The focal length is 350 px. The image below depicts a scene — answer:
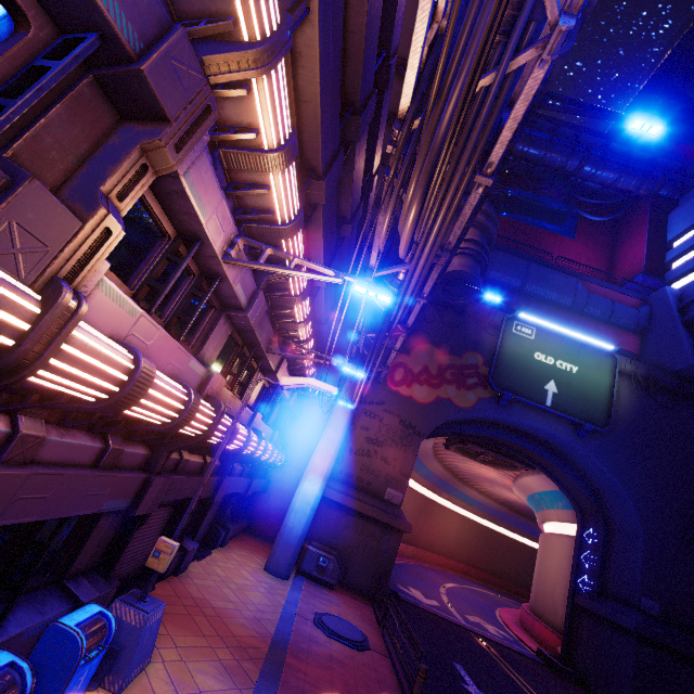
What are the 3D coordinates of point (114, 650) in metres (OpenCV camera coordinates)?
(-3.90, 5.08, 5.82)

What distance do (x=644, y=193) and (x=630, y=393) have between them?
28.2 meters

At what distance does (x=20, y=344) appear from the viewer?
290 centimetres

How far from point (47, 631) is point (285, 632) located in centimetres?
728

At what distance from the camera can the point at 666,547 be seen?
63.4 ft

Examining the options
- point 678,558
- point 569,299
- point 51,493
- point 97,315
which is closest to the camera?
point 97,315

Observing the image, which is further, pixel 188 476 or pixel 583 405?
pixel 583 405

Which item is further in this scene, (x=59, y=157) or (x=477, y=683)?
(x=477, y=683)

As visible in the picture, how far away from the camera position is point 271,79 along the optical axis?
5.02 m

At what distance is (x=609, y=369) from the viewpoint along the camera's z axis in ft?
73.3

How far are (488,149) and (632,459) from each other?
22716 mm

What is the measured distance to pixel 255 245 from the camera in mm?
6770

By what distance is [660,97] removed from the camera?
136 feet

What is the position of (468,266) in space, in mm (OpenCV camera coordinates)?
(7240, -4794, 20594)

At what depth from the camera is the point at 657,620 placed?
17953 millimetres

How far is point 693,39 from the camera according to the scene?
49.8m

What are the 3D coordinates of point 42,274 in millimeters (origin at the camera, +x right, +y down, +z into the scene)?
(-2679, -635, 3057)

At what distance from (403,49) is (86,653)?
14218 mm

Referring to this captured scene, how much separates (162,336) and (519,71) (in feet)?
24.2

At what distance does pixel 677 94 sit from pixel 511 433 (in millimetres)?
48002

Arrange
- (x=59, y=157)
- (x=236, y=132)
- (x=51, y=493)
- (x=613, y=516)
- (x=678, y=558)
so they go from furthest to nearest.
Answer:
(x=613, y=516)
(x=678, y=558)
(x=236, y=132)
(x=51, y=493)
(x=59, y=157)

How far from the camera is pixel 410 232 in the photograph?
588cm

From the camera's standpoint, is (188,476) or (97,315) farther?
(188,476)
